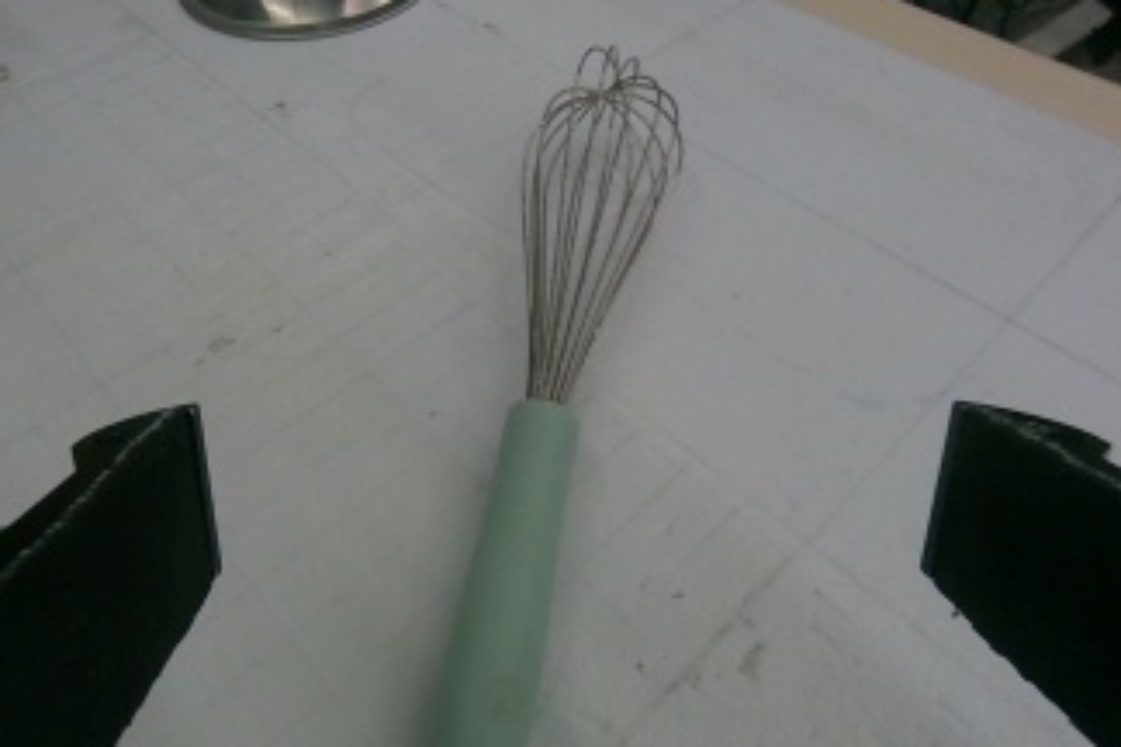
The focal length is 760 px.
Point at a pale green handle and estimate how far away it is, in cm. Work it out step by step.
Location: (496, 655)
Edges: (463, 604), (545, 617)
Size in pixels = sqrt((545 - 463)^2 + (617 - 604)^2) = 83 px
Real size ≈ 2.0 cm
Distance = focal length * real size / size in pixels = 760 * 2.0 / 83 = 18.3 cm
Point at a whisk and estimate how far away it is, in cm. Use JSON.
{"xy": [603, 157], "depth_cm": 32.2}
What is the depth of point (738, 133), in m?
0.33
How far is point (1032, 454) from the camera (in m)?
0.08
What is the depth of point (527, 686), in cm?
17.6
